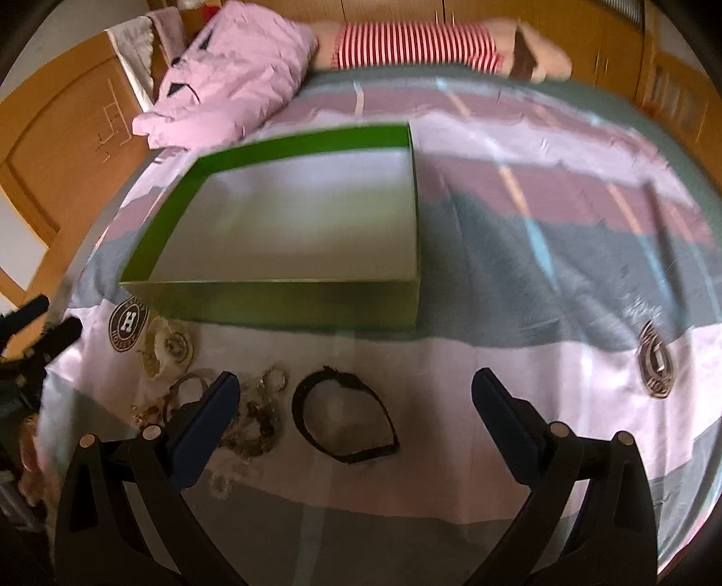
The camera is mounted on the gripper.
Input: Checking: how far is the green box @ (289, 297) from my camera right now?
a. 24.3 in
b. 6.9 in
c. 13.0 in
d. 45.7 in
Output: b. 6.9 in
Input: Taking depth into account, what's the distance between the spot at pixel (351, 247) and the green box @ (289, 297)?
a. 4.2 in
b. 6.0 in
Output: a. 4.2 in
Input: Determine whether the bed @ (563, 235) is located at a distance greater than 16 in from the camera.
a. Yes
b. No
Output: b. No
